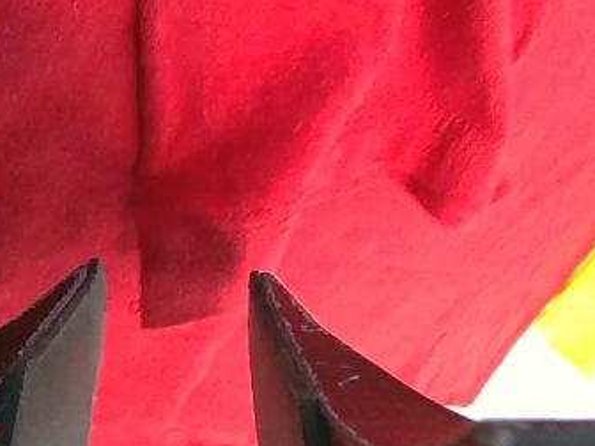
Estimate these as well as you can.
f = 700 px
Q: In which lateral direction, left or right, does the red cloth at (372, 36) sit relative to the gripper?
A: Right.
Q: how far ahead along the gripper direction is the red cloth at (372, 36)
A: ~58mm.
